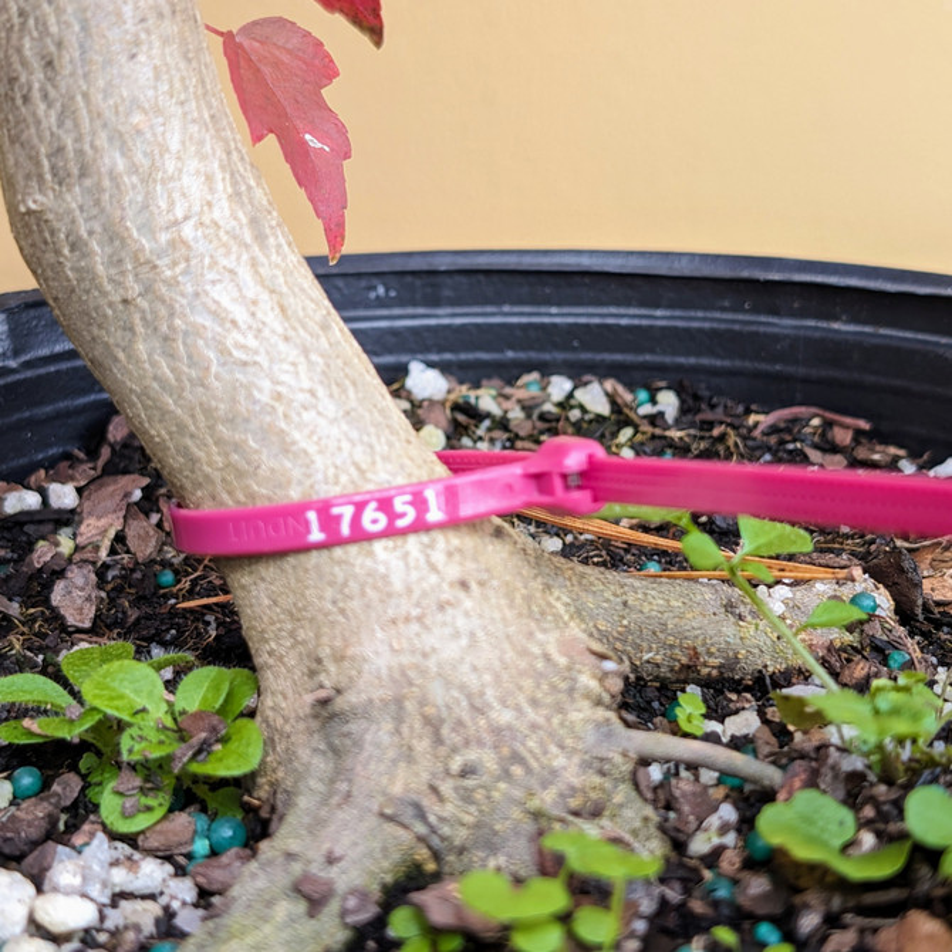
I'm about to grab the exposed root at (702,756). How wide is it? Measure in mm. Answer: 3
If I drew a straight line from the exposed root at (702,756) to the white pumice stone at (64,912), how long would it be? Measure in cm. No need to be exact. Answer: 8
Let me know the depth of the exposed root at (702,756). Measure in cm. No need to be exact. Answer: 20
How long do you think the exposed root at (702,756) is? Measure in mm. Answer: 19
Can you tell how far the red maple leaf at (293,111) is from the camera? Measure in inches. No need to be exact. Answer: 9
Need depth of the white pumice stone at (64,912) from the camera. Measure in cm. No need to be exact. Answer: 19
